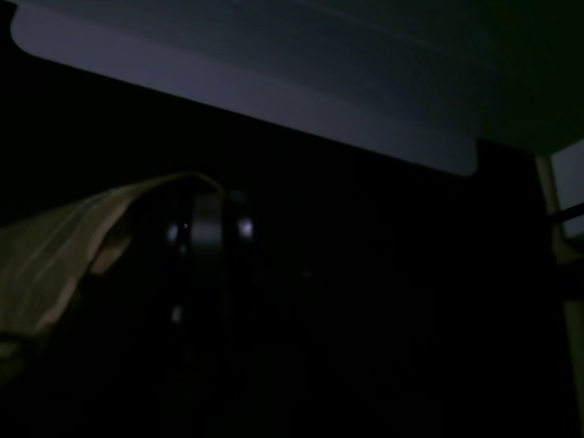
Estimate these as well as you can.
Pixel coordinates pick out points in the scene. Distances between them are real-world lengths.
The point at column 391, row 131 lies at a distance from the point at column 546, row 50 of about 0.159 m.
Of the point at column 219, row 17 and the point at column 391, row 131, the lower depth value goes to the point at column 219, row 17.
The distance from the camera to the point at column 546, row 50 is 0.454 m.
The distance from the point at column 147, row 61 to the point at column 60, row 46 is 0.087 m.
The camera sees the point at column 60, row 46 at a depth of 0.389 m.
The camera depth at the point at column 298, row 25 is 0.428 m.
